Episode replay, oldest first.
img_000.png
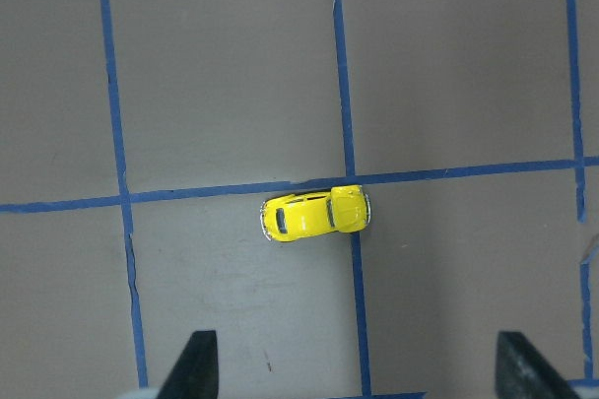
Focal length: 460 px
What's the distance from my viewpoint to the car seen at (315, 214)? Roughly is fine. 44 cm
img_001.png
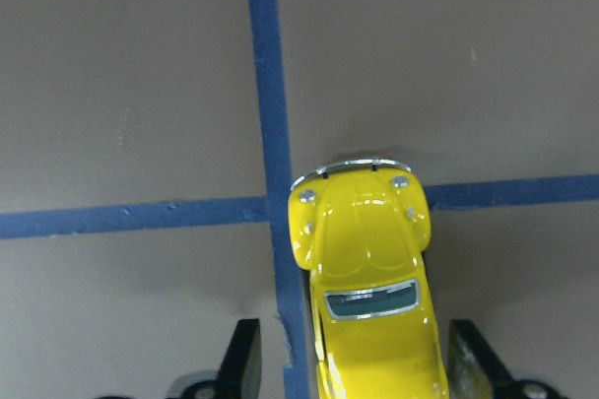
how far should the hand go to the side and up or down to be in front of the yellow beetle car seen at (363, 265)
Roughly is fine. 0 cm to the right and 3 cm up
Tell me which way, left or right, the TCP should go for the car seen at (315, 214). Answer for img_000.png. Left
